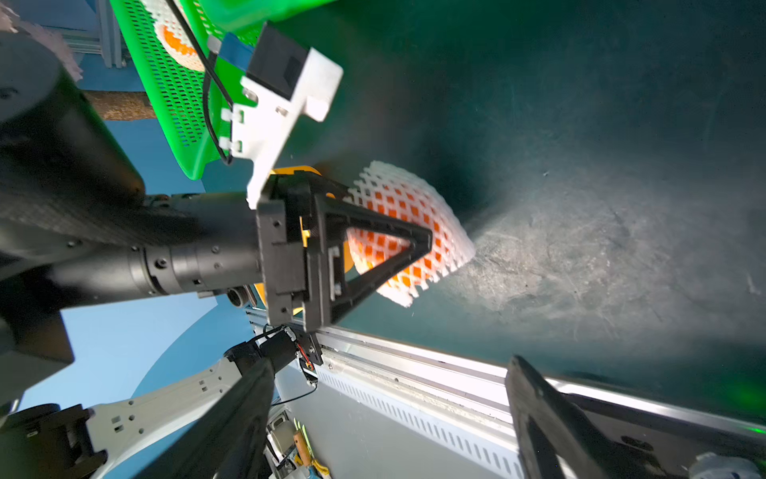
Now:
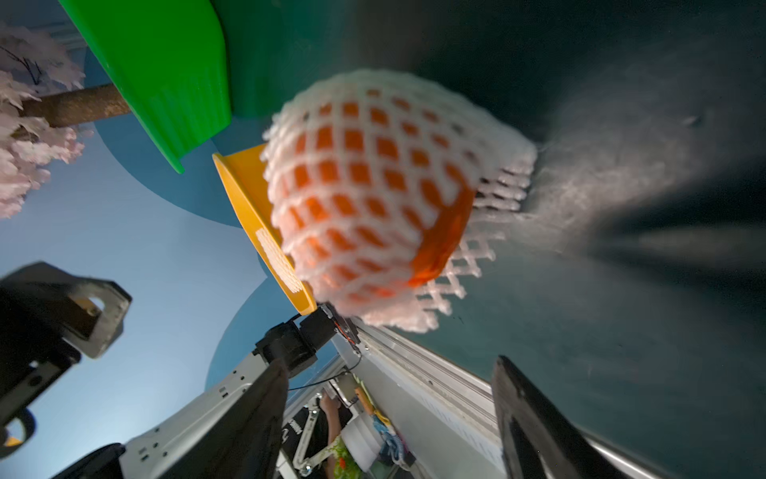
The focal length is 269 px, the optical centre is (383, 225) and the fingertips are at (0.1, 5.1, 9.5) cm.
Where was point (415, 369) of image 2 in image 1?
[381, 371]
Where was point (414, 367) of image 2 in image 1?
[380, 369]
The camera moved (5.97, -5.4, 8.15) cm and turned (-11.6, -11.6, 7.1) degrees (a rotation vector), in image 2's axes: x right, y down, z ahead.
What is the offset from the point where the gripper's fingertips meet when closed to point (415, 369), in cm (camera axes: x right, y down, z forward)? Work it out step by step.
Match in image 1: (381, 371)
Lens distortion: small
Corrected for the turn = (381, 371) rotated by (11.6, 11.6, -7.1) degrees = (448, 305)
Shift in y = 305 - 369 = -64 px
Pixels from centre = 305 - 225 = 80 px
Depth = (focal length · move down - pixels from centre · move ahead) / shift = (269 · (-5.4) - 80 · 8.15) / (-64) = (-1452.6 - 652) / (-64) = -2104.6 / (-64) = 32.9 cm
Right of the camera ≈ 3.9 cm
Down from the camera ≈ 16.6 cm
From the fingertips = (right, down, depth) - fingertips = (3.9, 16.6, 32.9) - (0.1, 5.1, 9.5) = (3.8, 11.5, 23.4) cm
Between the fingers? no
